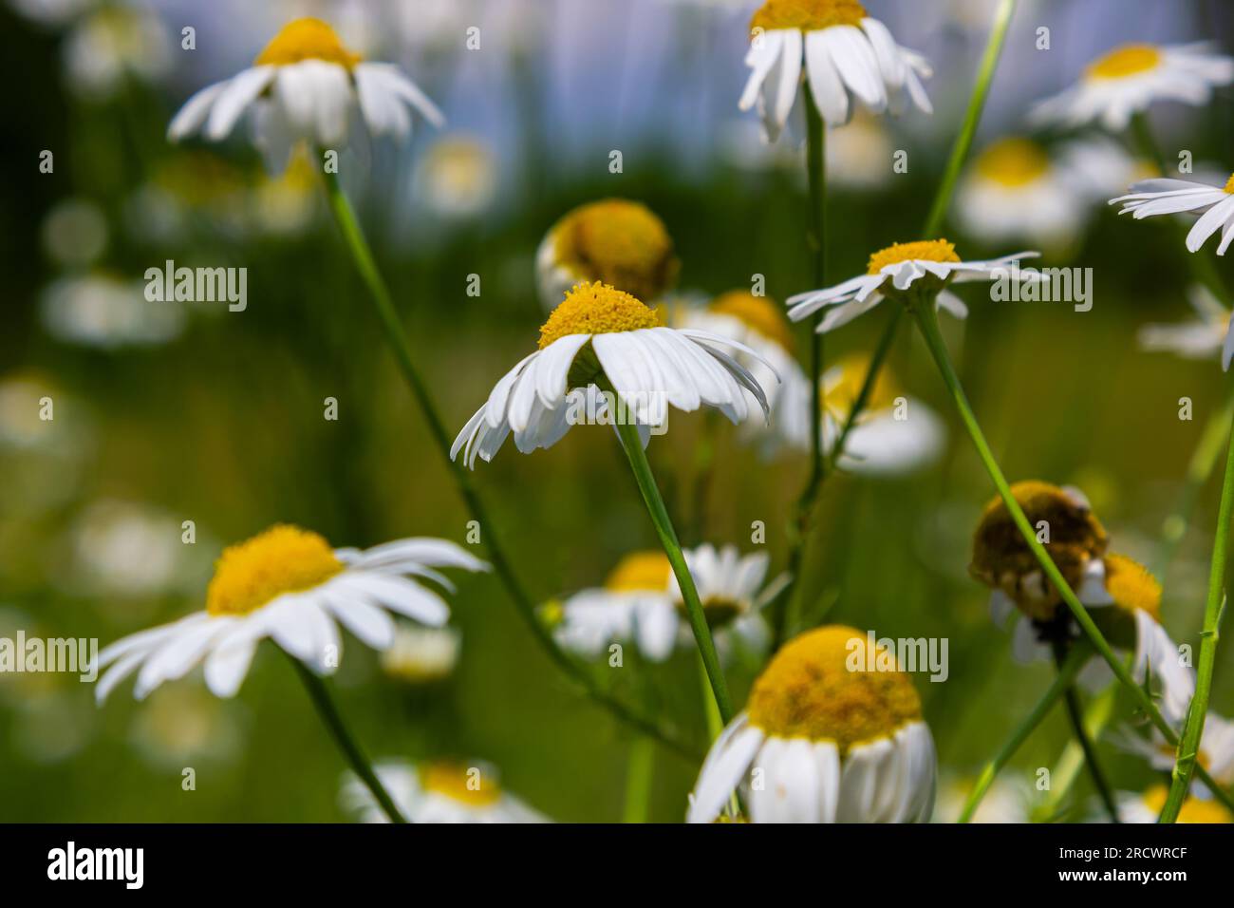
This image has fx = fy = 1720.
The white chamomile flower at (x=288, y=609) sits 101 mm from the camera.
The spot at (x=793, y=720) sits 91 mm from the camera.
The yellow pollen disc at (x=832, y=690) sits 91 mm from the camera.
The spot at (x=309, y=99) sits 121 mm from the camera.
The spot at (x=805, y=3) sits 112 mm from the camera.
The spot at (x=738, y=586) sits 121 mm from the camera.
